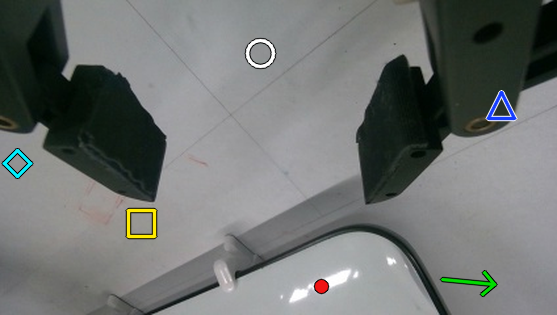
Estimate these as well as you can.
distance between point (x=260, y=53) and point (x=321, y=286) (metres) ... 0.131
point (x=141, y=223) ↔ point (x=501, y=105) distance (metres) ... 0.236
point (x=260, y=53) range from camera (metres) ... 0.142
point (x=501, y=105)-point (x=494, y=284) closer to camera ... point (x=501, y=105)
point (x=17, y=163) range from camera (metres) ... 0.209
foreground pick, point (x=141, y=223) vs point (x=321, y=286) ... point (x=321, y=286)
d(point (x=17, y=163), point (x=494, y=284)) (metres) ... 0.363
